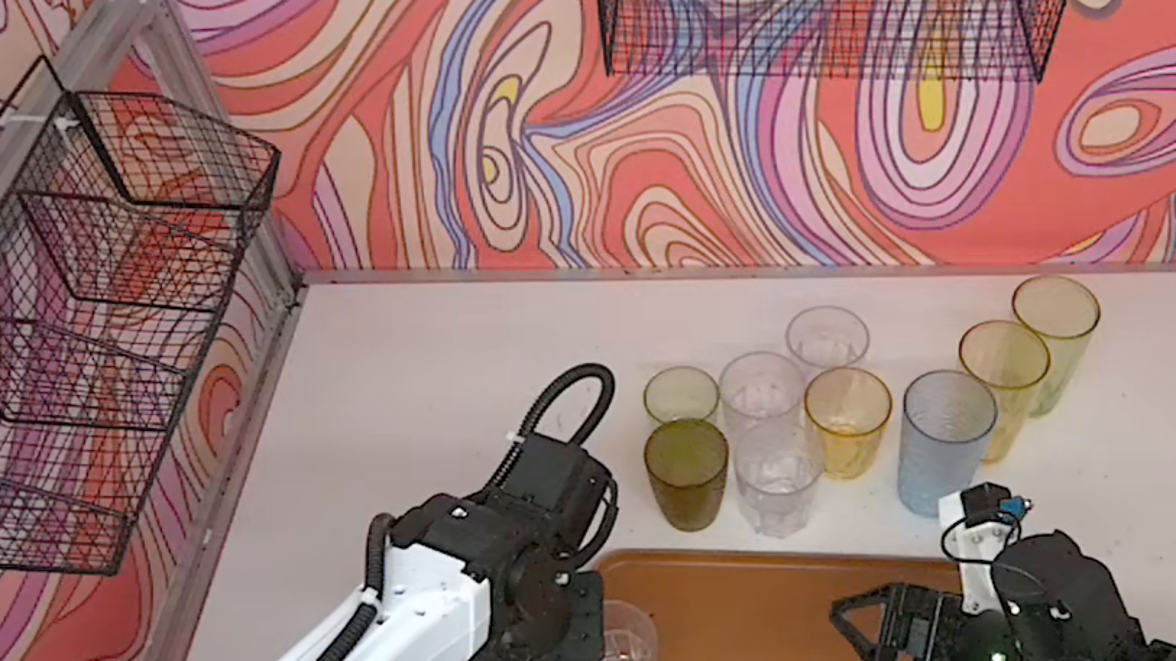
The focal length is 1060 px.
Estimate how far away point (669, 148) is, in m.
1.144
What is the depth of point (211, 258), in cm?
79.9
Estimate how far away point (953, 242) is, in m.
1.237
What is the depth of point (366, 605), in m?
0.528
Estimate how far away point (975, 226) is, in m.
1.224
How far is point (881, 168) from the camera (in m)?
1.175
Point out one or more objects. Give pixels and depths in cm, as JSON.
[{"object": "clear glass back", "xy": [822, 336], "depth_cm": 112.5}, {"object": "tall yellow glass", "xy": [1010, 359], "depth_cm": 104.3}, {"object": "pale green glass", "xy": [671, 394], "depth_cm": 103.8}]
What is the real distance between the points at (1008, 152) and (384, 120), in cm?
66.9
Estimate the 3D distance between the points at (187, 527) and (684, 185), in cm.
62.5
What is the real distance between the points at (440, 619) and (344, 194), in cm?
76.6
